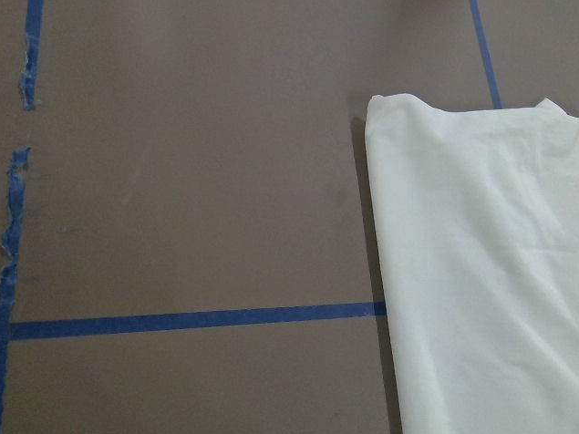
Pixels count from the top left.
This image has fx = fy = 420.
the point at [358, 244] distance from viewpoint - 32.1 cm
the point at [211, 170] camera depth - 30.5 cm
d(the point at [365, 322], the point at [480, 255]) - 11.5 cm
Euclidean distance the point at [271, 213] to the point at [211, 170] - 5.3 cm
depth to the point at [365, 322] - 30.4 cm
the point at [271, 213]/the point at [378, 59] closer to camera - the point at [271, 213]
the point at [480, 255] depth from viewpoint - 34.1 cm
